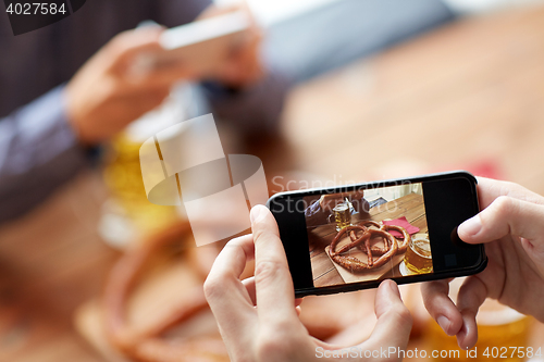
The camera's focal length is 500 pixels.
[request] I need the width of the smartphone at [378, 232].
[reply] 0.060 metres.
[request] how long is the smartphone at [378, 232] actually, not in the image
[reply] 0.118 metres.
